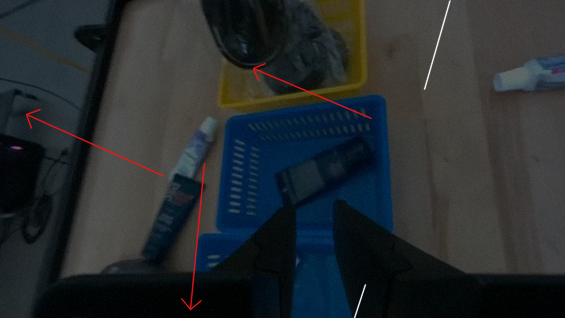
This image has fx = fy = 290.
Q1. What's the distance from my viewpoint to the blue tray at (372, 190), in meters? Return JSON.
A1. {"answer_m": 0.266}

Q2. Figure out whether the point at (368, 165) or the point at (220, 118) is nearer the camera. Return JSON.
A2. {"answer": "point at (368, 165)"}

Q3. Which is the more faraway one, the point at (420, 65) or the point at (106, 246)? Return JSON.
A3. {"answer": "point at (106, 246)"}

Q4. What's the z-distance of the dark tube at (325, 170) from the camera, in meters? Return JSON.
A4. {"answer_m": 0.269}

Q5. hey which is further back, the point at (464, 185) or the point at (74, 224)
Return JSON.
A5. {"answer": "point at (74, 224)"}

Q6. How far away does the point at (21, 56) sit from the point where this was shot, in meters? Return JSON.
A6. {"answer_m": 2.706}

